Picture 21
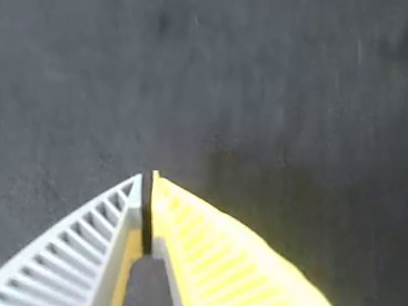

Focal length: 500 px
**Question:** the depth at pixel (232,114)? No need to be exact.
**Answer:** 145 millimetres

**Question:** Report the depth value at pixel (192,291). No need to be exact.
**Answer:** 94 millimetres

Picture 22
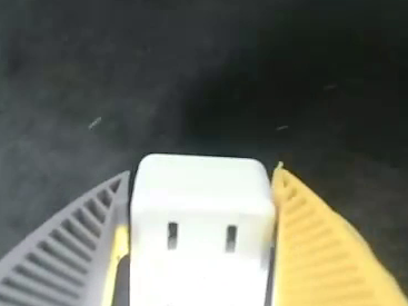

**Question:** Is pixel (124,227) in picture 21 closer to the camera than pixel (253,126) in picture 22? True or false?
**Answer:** true

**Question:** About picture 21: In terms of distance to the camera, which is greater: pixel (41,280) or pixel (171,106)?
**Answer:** pixel (171,106)

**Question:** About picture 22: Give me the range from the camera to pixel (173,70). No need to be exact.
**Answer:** 135 millimetres

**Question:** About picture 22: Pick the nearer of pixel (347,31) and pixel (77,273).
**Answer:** pixel (77,273)

